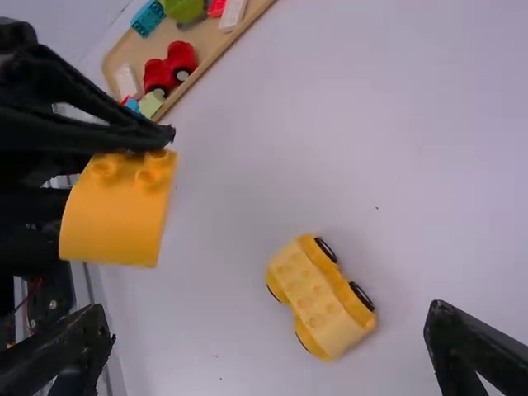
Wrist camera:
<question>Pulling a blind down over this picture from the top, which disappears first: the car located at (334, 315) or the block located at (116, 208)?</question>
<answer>The block.</answer>
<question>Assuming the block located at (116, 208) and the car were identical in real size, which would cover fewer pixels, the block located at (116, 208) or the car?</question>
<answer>The car.</answer>
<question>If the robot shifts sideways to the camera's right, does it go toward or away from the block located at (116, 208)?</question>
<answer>Away from.</answer>
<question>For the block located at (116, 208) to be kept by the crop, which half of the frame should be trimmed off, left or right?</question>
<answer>Right.</answer>
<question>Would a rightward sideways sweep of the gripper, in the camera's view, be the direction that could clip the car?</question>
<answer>Yes.</answer>
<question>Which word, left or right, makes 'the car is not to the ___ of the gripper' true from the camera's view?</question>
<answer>Left.</answer>
